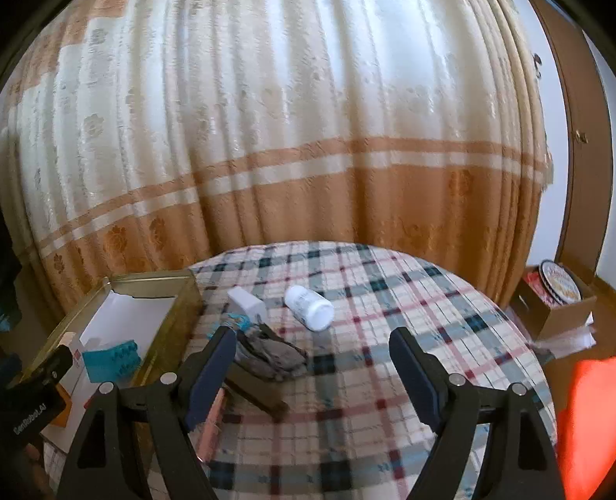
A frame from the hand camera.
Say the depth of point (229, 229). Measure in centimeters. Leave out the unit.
50.0
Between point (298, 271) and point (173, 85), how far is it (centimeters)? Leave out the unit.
46.7
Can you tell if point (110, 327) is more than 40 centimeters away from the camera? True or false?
false
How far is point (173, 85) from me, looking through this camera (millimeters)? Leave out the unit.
354
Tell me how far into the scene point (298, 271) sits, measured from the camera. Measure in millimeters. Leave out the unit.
362
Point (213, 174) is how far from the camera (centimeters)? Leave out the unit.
45.5
